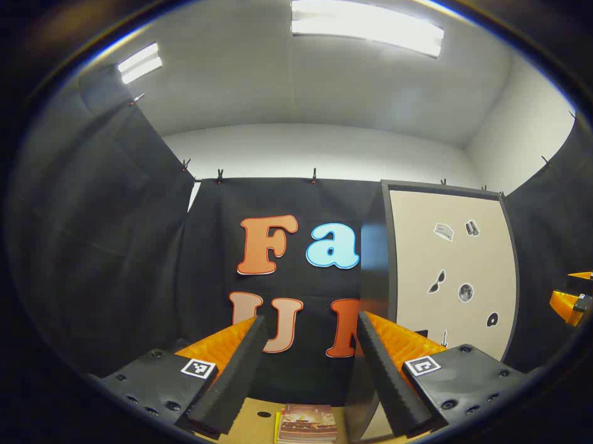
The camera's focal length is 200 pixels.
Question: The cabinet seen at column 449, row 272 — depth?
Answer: 28.4 cm.

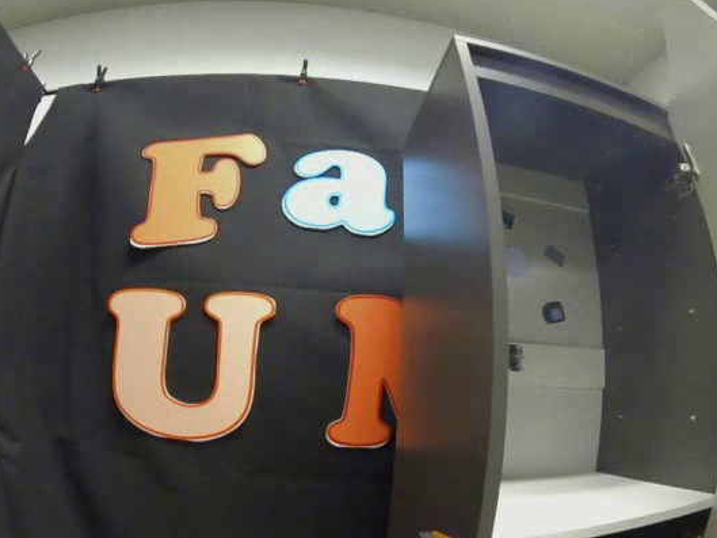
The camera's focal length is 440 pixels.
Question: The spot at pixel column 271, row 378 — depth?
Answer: 70.5 cm.

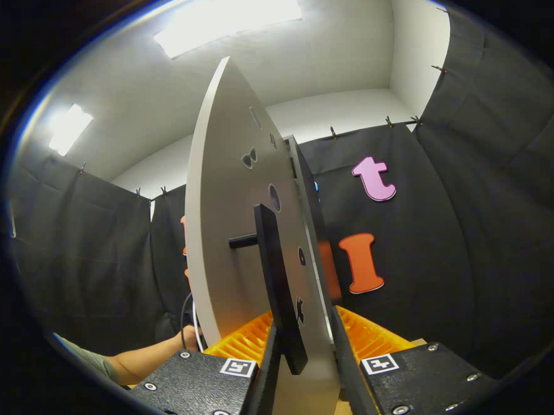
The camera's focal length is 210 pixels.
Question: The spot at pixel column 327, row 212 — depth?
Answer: 78.2 cm.

